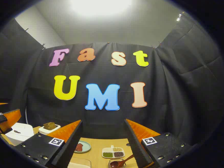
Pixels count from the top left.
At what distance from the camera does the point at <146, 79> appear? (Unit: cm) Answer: Approx. 92.7cm.
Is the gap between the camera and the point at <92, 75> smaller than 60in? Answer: Yes.
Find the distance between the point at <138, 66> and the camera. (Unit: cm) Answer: Approx. 100.1cm.
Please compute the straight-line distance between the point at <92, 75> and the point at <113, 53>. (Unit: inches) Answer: Approx. 17.8in.
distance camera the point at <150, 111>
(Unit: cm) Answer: Approx. 78.3cm.
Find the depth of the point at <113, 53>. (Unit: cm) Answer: Approx. 102.6cm.
